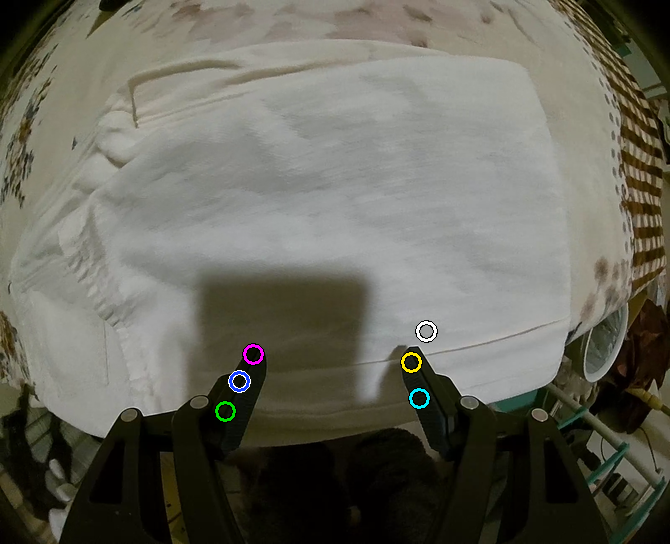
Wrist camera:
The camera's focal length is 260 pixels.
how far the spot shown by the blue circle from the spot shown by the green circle roughly 0.7 inches
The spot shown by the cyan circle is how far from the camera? Its depth is about 3.5 inches.
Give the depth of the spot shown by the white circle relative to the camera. Approximately 4.6 inches.
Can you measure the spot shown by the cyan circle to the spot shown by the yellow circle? Best guess: 0.7 inches.
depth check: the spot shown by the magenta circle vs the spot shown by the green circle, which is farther the spot shown by the magenta circle
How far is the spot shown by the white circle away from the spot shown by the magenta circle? roughly 3.2 inches
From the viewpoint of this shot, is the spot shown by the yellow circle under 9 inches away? yes
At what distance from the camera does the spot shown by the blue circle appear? Estimated at 3.5 inches.
